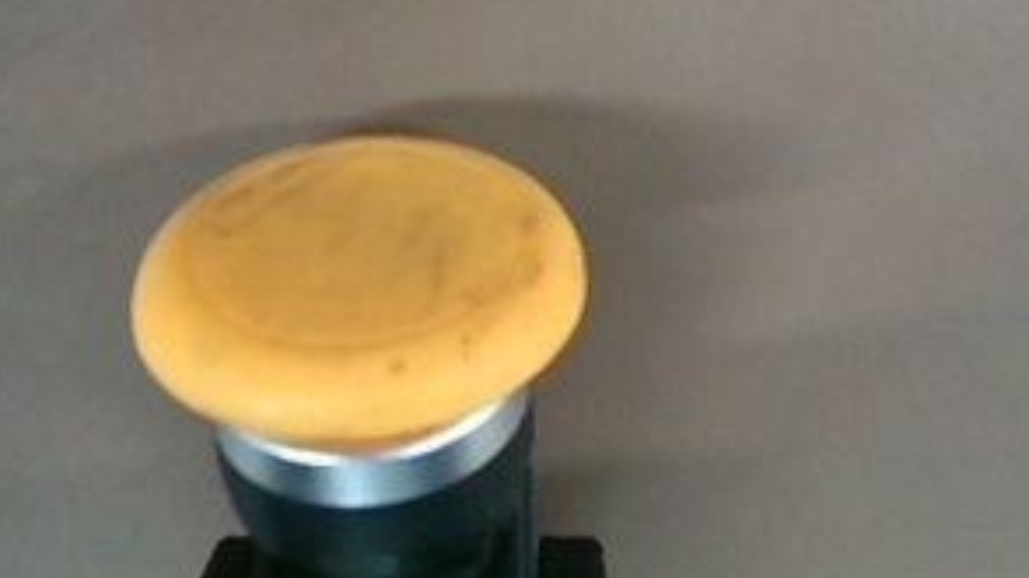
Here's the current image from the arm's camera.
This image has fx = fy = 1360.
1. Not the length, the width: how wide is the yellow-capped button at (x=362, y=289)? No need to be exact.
About 0.04 m.
